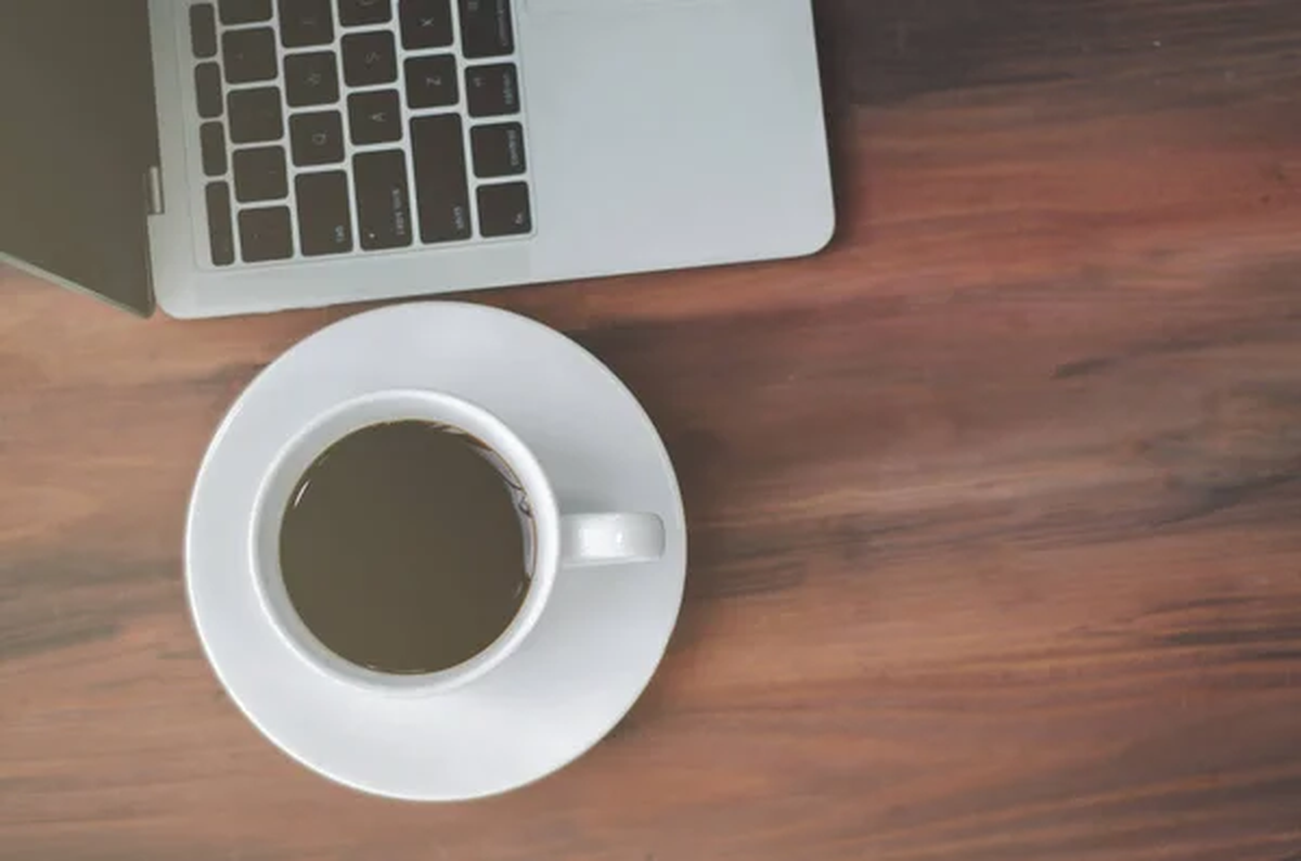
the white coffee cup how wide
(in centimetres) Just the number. 8.6
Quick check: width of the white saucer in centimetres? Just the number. 15.4
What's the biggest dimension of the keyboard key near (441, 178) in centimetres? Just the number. 4.0
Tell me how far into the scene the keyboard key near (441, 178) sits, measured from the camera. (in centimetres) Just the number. 67.1
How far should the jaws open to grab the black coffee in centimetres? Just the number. 7.7
